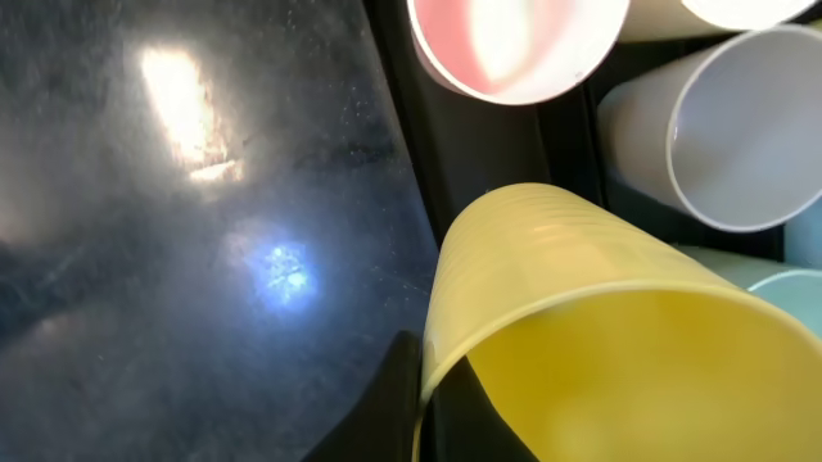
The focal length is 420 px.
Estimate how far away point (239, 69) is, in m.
0.216
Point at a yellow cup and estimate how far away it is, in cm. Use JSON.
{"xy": [640, 365], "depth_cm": 10.5}
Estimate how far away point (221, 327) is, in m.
0.245
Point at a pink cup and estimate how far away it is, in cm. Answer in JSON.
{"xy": [509, 51], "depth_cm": 22.1}
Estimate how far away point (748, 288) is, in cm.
17.4
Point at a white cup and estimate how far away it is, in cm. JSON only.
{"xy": [712, 123], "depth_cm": 19.6}
